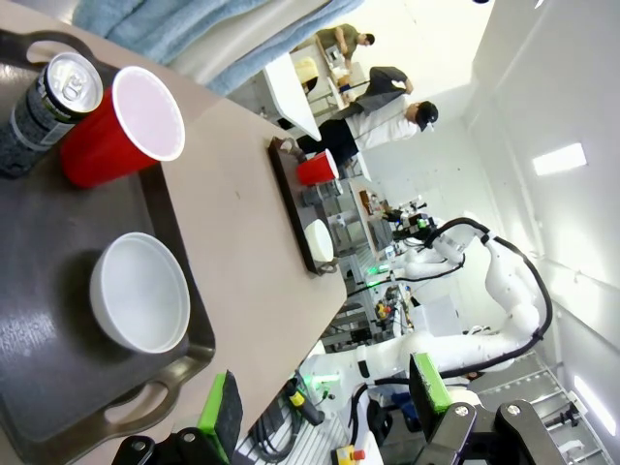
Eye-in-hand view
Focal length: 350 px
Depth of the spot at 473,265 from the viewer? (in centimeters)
413.6 cm

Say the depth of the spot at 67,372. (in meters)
0.230 m

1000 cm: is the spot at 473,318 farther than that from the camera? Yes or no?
no

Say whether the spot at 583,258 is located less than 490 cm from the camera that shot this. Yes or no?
yes

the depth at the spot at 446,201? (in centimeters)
454.4 cm

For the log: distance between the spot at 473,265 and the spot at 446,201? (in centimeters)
96.4 cm

